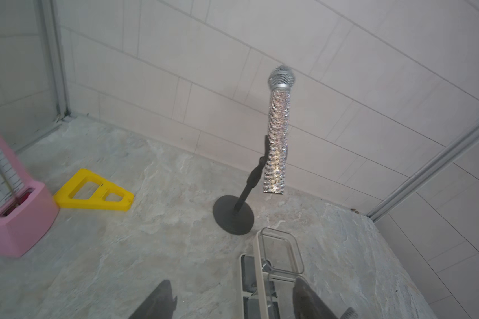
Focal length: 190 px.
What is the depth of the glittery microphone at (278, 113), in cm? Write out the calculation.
Real size: about 21.9 cm
Edges: (270, 192), (283, 65)
Size in the image = sqrt((283 - 270)^2 + (192 - 65)^2) = 128 px
Depth = focal length * real size / size in the image = 190 * 21.9 / 128 = 32.5 cm
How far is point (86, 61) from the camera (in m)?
0.498
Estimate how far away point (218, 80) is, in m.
0.520
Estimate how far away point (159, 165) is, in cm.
51.2
